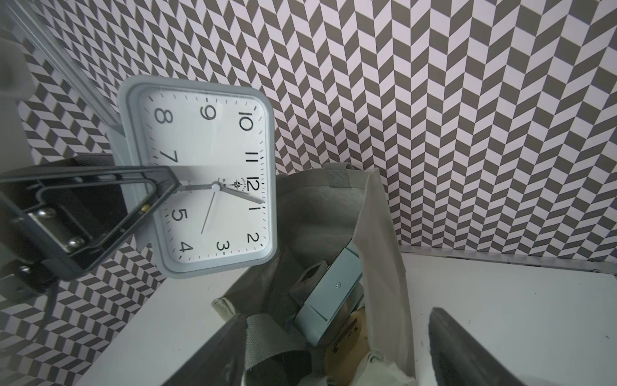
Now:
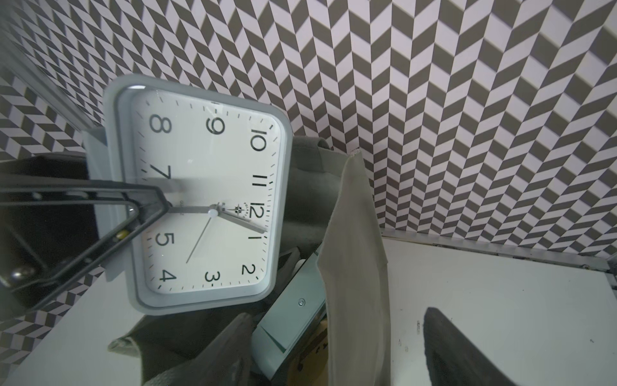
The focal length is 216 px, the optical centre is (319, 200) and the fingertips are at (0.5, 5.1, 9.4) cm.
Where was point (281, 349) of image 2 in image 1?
[324, 319]
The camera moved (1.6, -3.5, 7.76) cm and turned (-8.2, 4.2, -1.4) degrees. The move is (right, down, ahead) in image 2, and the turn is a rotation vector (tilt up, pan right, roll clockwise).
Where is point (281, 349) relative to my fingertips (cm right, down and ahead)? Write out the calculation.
Match in image 1: (324, 319)
Lens distortion: small
Corrected for the turn = (324, 319) rotated by (8.2, -4.2, 1.4) degrees = (306, 281)
Shift in y = 281 − 349 = -68 px
Pixels from centre = 281 − 200 = 81 px
Depth = (focal length × move down − pixels from centre × move ahead) / shift = (216 × (-3.5) − 81 × 7.76) / (-68) = (-756 − 628.56) / (-68) = -1384.56 / (-68) = 20.4 cm
Right of the camera ≈ -3.7 cm
Down from the camera ≈ 13.2 cm
From the fingertips = (right, down, depth) − fingertips = (-3.7, 13.2, 20.4) − (0.5, 5.1, 9.4) = (-4.2, 8.1, 11.0) cm
If I closed now, would that point be between the fingertips? no
